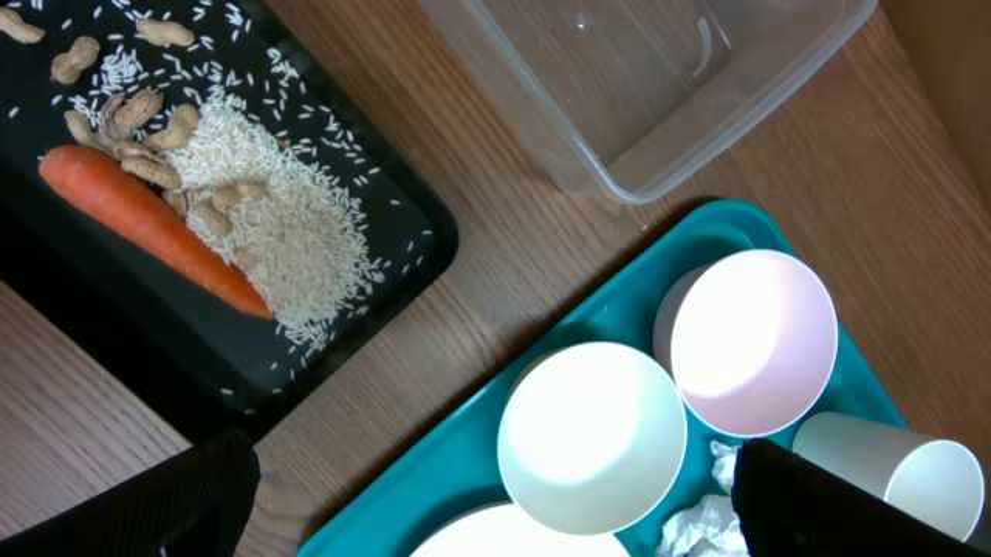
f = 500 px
1. Between the teal tray at pixel (438, 481) and the cup, which object is the farther one from the gripper's fingertips?
[a] the cup [b] the teal tray
a
2. Is the robot hand farther left than the black tray at pixel (191, 353)?
[a] No [b] Yes
a
3. On which side of the carrot does the gripper appear in the picture, right or left?
[a] left [b] right
b
4. Are the fingertips left or right of the bowl at pixel (593, 427) from this viewpoint?
[a] left [b] right
a
5. For the teal tray at pixel (438, 481) to reach the carrot, which vertical direction in the image does it need to move?
[a] down [b] up
b
6. Which way does the carrot have to go in the picture to reach the bowl at pixel (593, 427)? Up or down?
[a] up [b] down
b
7. Picture-wise, does getting the black tray at pixel (191, 353) to the carrot require moving it down or up?
[a] up [b] down
a
